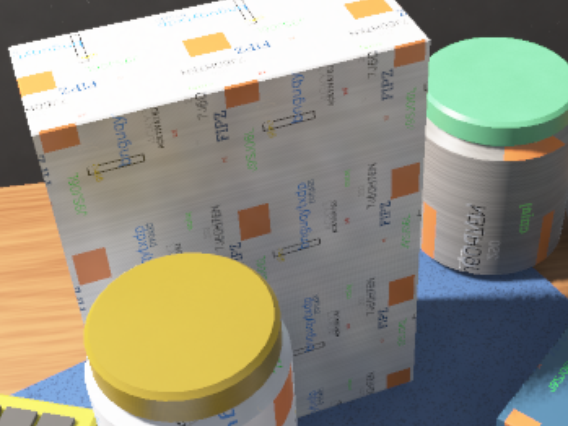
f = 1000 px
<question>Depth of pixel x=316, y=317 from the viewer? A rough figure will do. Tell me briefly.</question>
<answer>Looks like 448 millimeters.</answer>
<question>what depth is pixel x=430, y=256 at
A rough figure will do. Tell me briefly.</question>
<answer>Looks like 560 millimeters.</answer>
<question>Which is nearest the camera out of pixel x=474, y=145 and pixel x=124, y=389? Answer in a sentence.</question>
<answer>It looks like pixel x=124, y=389 is nearer.</answer>
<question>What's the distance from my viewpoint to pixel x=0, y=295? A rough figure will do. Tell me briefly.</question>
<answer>Roughly 568 millimeters from the viewpoint.</answer>
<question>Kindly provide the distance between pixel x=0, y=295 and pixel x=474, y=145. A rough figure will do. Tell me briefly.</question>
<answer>Estimated: 276 millimeters.</answer>
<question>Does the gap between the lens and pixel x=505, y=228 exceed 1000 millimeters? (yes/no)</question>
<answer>no</answer>
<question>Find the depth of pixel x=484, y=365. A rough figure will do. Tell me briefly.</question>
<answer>About 509 millimeters from the camera.</answer>
